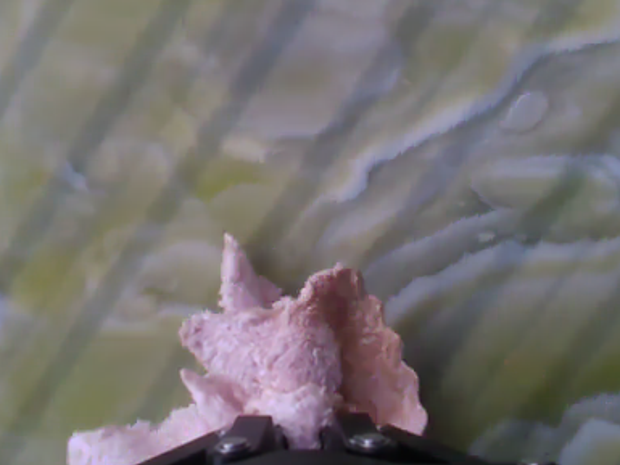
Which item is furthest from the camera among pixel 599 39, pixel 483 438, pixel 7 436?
pixel 7 436

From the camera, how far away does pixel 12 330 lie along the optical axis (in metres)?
0.30

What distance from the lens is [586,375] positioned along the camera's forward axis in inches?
10.72

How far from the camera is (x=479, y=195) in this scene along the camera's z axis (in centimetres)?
26.9

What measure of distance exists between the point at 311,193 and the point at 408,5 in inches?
3.05

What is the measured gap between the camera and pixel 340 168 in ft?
0.90

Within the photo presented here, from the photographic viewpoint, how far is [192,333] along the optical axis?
0.21m

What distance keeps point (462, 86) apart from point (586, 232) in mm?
70

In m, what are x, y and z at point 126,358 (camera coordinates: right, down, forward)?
(-0.073, 0.050, 0.292)

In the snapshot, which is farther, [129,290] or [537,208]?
[129,290]

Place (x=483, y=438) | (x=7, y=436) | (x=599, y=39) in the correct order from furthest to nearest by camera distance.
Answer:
1. (x=7, y=436)
2. (x=483, y=438)
3. (x=599, y=39)

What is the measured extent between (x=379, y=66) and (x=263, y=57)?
0.04 meters

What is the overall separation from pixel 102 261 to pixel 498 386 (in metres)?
0.16

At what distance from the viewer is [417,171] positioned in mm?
271

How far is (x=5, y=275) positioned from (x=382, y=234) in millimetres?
152

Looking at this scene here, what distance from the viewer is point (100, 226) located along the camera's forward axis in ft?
0.94

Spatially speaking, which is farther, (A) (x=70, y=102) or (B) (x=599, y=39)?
(A) (x=70, y=102)

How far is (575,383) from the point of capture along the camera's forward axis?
273 millimetres

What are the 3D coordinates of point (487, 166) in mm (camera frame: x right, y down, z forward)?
(65, -24, 268)

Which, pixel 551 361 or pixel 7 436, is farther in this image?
pixel 7 436

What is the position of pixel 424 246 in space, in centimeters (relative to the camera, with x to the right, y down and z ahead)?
(4.3, 0.5, 27.4)

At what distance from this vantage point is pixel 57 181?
28.7cm
